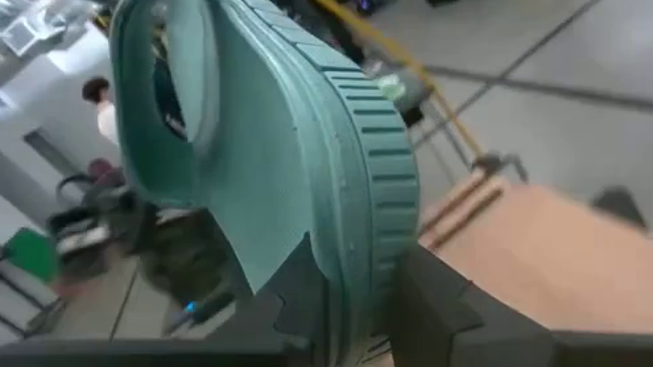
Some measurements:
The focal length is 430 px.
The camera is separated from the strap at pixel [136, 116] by 0.18 meters.
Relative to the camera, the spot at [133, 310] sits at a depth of 3.89 meters.
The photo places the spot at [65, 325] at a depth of 4.85 meters.
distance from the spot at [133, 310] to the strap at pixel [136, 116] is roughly 4.24 meters
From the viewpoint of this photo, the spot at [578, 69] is 2.35 meters away.
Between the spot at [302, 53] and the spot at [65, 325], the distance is 5.84 meters.
